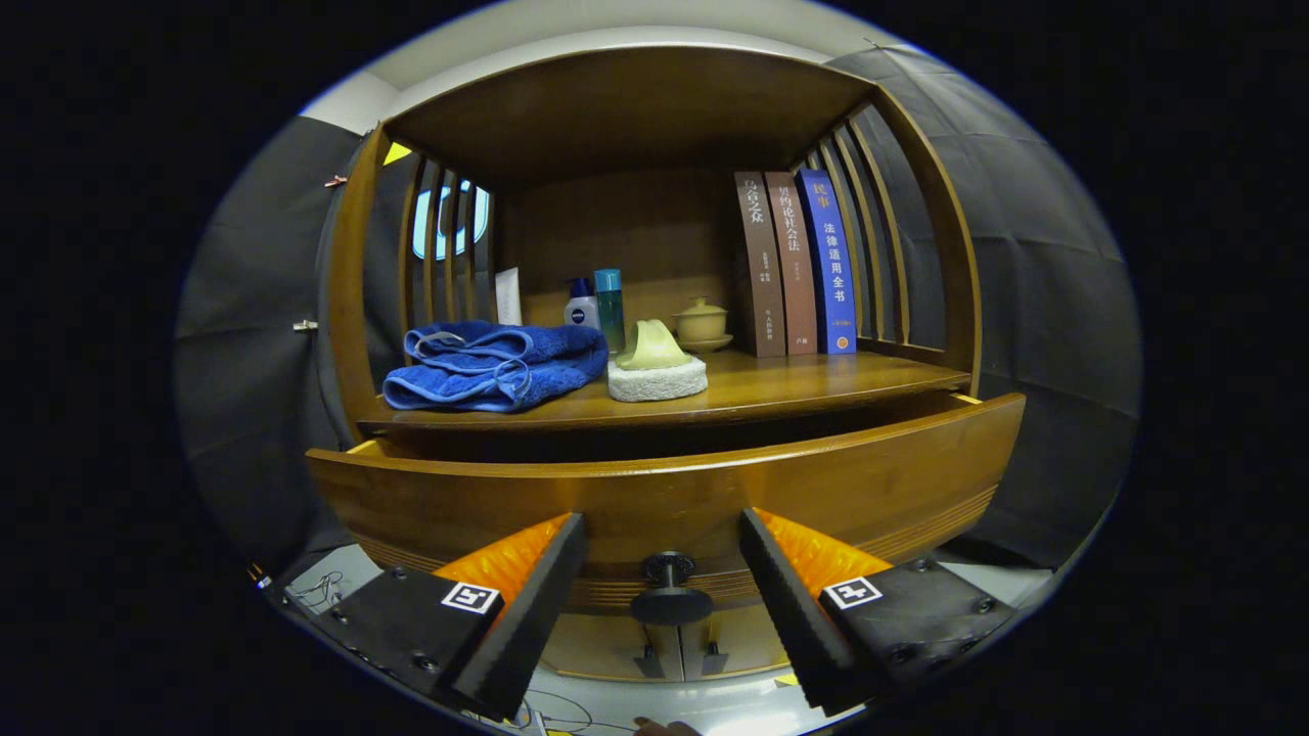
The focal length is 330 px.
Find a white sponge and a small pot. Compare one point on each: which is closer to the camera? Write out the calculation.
White sponge: at (657, 384), depth ≈ 22.6 cm
Small pot: at (702, 320), depth ≈ 43.1 cm
Comparison: 22.6 < 43.1
Answer: white sponge
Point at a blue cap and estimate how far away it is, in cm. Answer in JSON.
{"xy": [606, 277], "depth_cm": 43.0}
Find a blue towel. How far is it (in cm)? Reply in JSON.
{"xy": [493, 366], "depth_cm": 24.2}
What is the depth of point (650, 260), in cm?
50.8
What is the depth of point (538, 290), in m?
0.518
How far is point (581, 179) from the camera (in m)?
0.473
